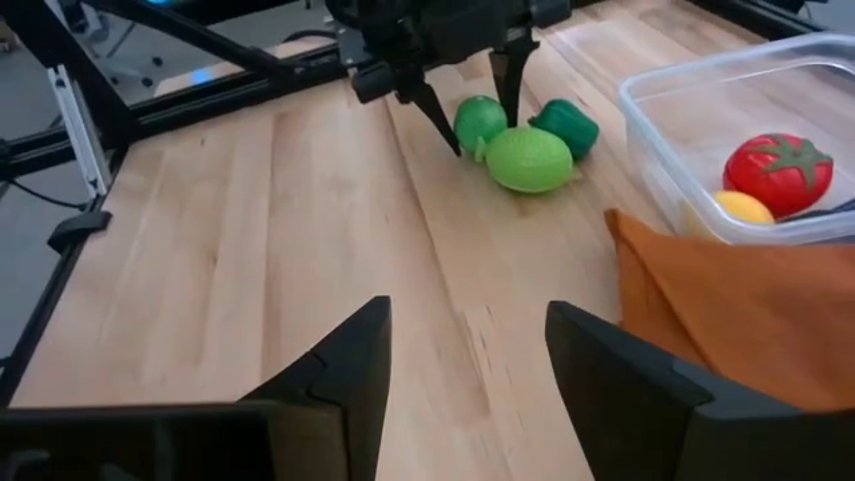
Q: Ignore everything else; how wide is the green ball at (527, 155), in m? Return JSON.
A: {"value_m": 0.055}
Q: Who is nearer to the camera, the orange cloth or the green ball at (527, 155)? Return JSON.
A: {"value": "orange cloth"}
